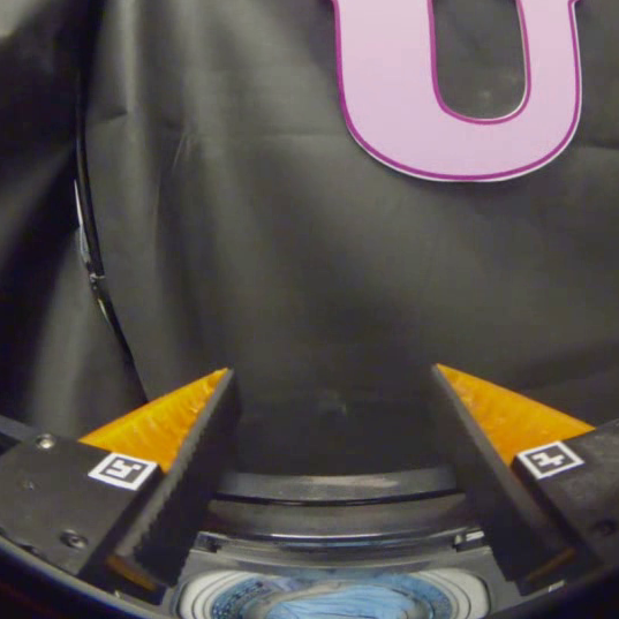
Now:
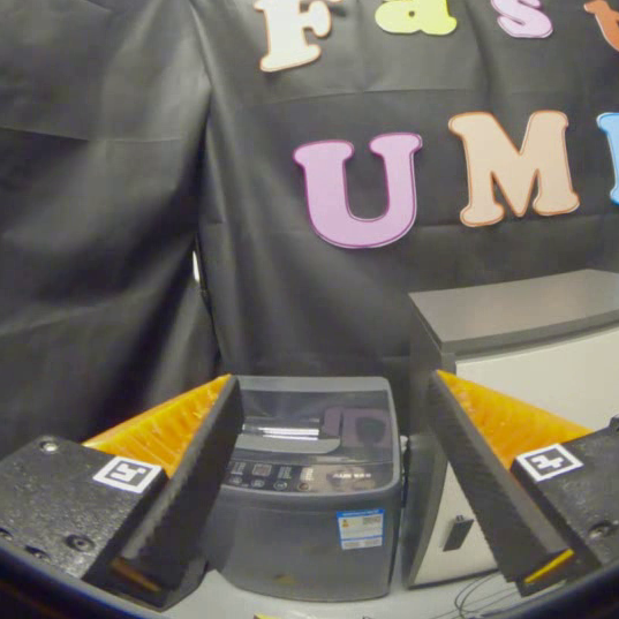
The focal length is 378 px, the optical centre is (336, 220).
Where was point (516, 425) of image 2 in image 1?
on the gripper
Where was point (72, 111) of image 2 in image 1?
out of view
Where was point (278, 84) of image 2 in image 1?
out of view
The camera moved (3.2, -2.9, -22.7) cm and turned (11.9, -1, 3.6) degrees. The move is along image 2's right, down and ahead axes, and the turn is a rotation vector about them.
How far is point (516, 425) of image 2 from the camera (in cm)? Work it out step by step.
Same point in image 1: it moves with the camera, so can't triangulate
Estimated depth: about 8.6 cm
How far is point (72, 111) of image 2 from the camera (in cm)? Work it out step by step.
Same point in image 1: out of view, so can't triangulate
Estimated depth: about 27.6 cm
